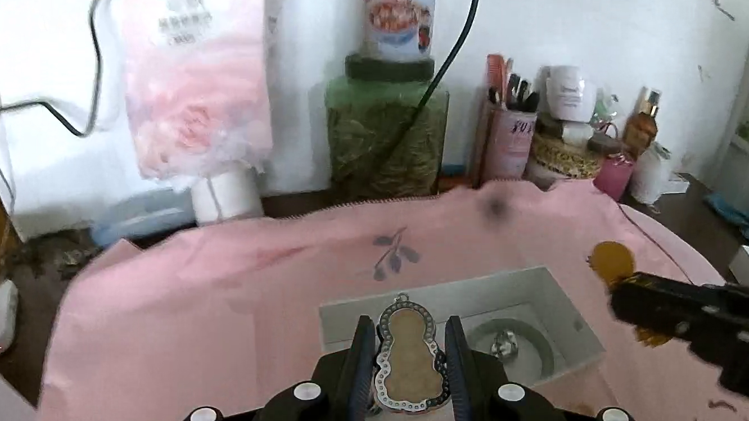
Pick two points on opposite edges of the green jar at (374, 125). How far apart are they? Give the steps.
Physical span ~ 11.4 cm
Edges: (327, 129), (446, 121)
Span in the image = sqrt((446 - 327)**2 + (129 - 121)**2) = 119 px
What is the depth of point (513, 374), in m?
0.238
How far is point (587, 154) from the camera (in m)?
0.380
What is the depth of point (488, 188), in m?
0.399
